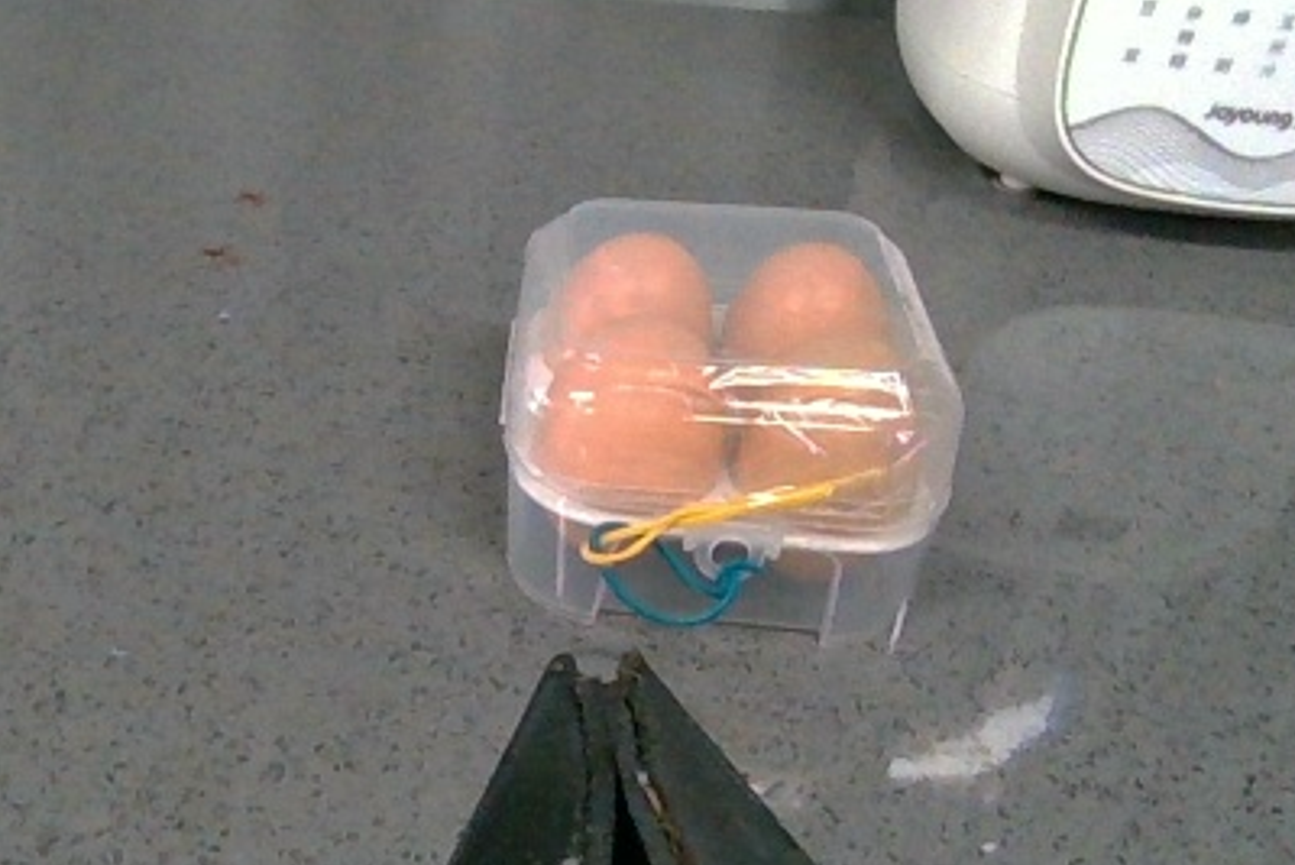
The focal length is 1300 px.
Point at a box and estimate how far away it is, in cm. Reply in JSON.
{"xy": [733, 396], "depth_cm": 28.1}
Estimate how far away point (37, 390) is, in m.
0.367
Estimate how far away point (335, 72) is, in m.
0.598
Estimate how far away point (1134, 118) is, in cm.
45.7
